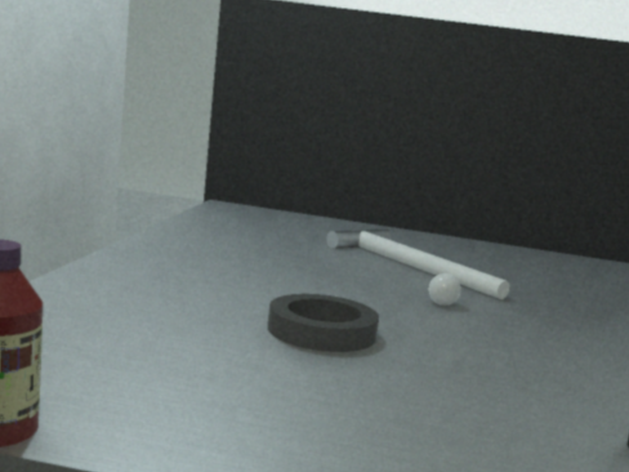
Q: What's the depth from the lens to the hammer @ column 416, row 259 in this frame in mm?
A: It's 1142 millimeters away.
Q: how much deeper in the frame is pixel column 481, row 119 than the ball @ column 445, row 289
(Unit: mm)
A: Depth difference is 417 millimeters.
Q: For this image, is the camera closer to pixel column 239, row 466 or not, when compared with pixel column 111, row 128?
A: yes
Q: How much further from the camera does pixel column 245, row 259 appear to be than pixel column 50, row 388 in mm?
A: Looks like 464 millimeters.
